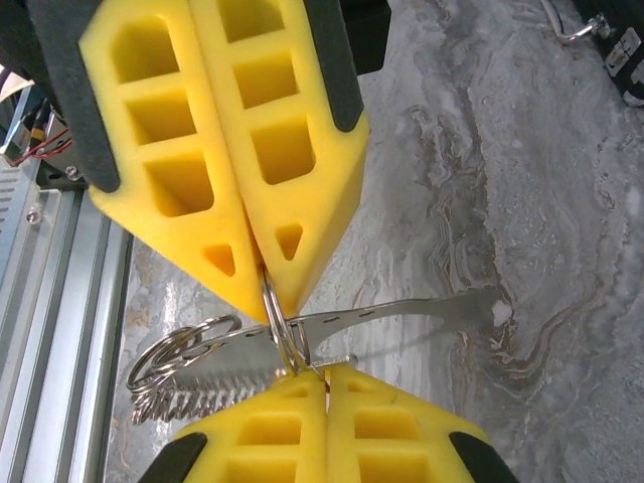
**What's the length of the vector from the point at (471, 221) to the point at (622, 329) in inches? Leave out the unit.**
5.5

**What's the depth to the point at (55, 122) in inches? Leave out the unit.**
15.0

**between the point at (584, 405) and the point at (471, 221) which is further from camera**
point at (471, 221)

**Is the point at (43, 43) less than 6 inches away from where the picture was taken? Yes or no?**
yes

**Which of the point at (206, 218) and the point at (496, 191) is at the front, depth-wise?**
point at (206, 218)

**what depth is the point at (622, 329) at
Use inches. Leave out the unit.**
11.8

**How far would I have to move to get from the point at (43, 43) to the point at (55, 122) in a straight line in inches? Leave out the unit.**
15.3

